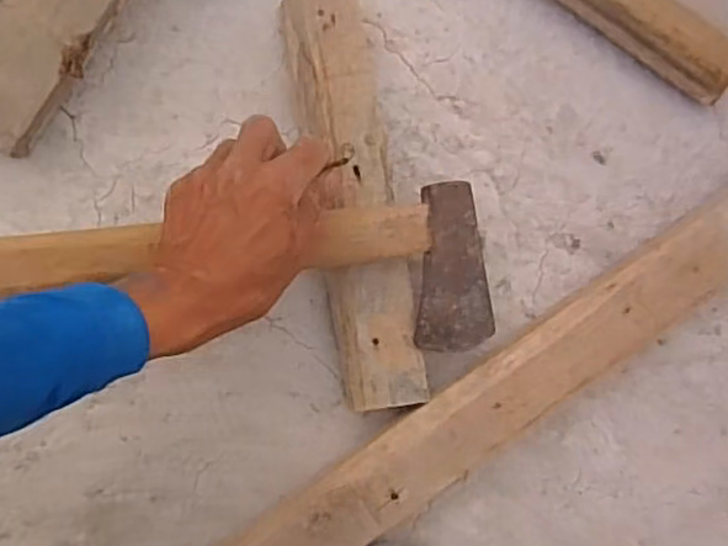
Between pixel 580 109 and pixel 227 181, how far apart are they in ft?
1.04

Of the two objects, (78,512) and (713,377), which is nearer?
(78,512)

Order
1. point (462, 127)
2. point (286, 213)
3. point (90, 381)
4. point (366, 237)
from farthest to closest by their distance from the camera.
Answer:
point (462, 127)
point (366, 237)
point (286, 213)
point (90, 381)

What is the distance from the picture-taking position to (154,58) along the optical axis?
554 mm

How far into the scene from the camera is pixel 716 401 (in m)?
0.61

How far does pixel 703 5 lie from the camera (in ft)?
2.07

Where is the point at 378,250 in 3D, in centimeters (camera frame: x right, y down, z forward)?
(1.0, -1.5, 51.6)

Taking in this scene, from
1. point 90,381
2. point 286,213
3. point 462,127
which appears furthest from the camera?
point 462,127

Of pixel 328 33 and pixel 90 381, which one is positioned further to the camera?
pixel 328 33

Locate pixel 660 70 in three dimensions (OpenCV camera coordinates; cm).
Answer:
(23.6, -16.1, 60.6)

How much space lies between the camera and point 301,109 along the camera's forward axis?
0.55m

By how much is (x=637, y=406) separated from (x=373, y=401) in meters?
0.22

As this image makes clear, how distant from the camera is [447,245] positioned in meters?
0.53

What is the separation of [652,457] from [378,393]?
235 mm

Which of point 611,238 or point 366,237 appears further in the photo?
point 611,238

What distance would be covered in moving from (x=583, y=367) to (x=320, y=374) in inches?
7.56

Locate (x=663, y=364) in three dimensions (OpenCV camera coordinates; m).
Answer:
(0.238, 0.073, 0.600)

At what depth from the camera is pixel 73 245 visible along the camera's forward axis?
48.0 centimetres

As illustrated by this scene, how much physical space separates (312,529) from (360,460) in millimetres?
57

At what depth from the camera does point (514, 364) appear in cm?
54.2

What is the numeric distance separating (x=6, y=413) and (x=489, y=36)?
44.1 cm

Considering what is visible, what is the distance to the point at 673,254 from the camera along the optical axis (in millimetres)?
564

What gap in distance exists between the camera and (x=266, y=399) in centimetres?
55.4
